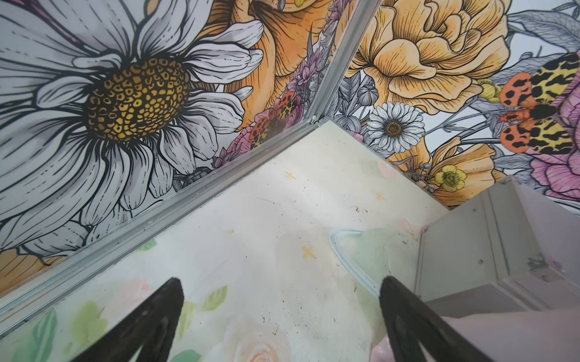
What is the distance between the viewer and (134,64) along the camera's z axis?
170 mm

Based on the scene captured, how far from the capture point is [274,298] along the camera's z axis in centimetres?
24.3

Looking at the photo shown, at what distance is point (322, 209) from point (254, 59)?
240mm

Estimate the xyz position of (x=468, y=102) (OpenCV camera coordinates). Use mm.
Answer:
(362, -135, 398)

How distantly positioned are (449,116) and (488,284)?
0.334 meters

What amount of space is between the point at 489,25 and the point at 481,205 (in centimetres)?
28.6

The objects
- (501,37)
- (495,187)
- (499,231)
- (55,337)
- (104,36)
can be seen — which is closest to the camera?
(104,36)

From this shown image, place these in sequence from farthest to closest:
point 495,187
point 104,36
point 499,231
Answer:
point 495,187 > point 499,231 > point 104,36

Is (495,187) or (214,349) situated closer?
(214,349)

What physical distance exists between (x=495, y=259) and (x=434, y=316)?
9.47 inches

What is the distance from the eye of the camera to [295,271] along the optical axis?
27.2 centimetres

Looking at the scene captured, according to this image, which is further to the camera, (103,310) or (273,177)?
(273,177)

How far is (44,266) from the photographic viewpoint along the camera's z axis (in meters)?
0.215

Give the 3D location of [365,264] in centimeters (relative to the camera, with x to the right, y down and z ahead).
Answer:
(12.4, 12.8, 31.0)

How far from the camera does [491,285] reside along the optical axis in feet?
0.702

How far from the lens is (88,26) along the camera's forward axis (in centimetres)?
13.5

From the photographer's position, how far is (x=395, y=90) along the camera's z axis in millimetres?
464

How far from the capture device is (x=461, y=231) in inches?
11.64

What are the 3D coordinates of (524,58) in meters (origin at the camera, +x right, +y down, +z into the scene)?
(0.396, -0.180, 0.333)

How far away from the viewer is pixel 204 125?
0.278 m

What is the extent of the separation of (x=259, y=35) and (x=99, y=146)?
213mm

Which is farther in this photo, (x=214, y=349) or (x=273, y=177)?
(x=273, y=177)

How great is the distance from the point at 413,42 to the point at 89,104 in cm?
52.2
